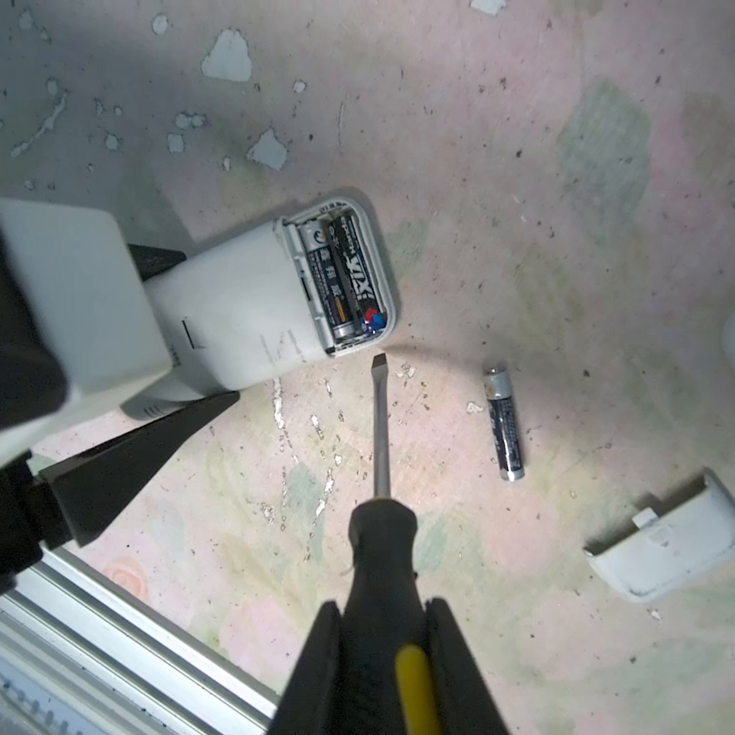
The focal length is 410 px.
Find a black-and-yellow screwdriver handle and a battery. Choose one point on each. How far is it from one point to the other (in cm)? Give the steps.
Black-and-yellow screwdriver handle: pixel (383, 693), depth ≈ 6.7 cm
Battery: pixel (497, 384), depth ≈ 16.1 cm
Difference across the image ≈ 6.5 cm
Depth difference = 16.1 - 6.7 = 9.4 cm
Distance = sqrt(difference across the image^2 + depth difference^2) = sqrt(6.5^2 + 9.4^2) = 11.4 cm
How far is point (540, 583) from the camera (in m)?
0.184
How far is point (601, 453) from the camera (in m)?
0.168
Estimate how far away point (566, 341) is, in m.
0.162
